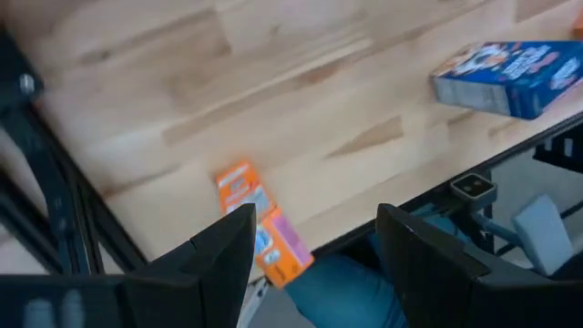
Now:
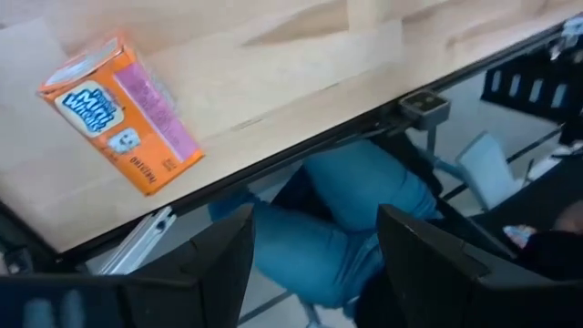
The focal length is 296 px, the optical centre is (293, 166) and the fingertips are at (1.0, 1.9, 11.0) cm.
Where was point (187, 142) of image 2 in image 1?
[305, 253]
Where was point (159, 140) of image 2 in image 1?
[291, 255]
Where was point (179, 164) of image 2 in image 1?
[300, 268]
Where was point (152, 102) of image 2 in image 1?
[289, 232]
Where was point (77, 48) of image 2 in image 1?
[218, 175]
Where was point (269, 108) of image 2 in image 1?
[343, 198]
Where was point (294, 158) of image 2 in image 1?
[364, 234]
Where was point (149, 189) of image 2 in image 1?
[281, 284]
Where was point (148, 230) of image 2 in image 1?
[252, 296]
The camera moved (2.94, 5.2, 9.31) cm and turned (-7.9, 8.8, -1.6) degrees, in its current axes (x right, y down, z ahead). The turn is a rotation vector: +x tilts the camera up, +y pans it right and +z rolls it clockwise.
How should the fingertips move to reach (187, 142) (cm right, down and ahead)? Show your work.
In image 1: (305, 253)
Lens distortion: small
With the camera's turn undone = (305, 253) rotated by (7.9, -8.8, 1.6) degrees = (258, 210)
Parallax in x = 258 - 187 = 71 px
Pixels from centre = 258 - 293 = -35 px
Depth = (focal length * move right - pixels from centre * move ahead) / parallax = (296 * 2.94 - (-35) * 9.31) / 71 = (870.24 - (-325.85)) / 71 = 1196.09 / 71 = 16.8 cm
Right of the camera = (x - centre x) * depth / focal length = (187 - 293) * 16.8 / 296 = -6.0 cm
Down from the camera = (y - centre y) * depth / focal length = (142 - 166) * 16.8 / 296 = -1.4 cm
Offset = (right, down, depth) - fingertips = (-6.0, -1.4, 16.8) - (1.0, 1.9, 11.0) = (-7.0, -3.3, 5.8) cm
Between the fingers? no
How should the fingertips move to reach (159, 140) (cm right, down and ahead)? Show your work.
In image 1: (291, 255)
Lens distortion: small
With the camera's turn undone = (291, 255) rotated by (7.9, -8.8, 1.6) degrees = (244, 212)
Parallax in x = 244 - 159 = 85 px
Pixels from centre = 244 - 293 = -49 px
Depth = (focal length * move right - pixels from centre * move ahead) / parallax = (296 * 2.94 - (-49) * 9.31) / 85 = (870.24 - (-456.19)) / 85 = 1326.43 / 85 = 15.6 cm
Right of the camera = (x - centre x) * depth / focal length = (159 - 293) * 15.6 / 296 = -7.1 cm
Down from the camera = (y - centre y) * depth / focal length = (140 - 166) * 15.6 / 296 = -1.4 cm
Offset = (right, down, depth) - fingertips = (-7.1, -1.4, 15.6) - (1.0, 1.9, 11.0) = (-8.1, -3.3, 4.6) cm
Between the fingers? no
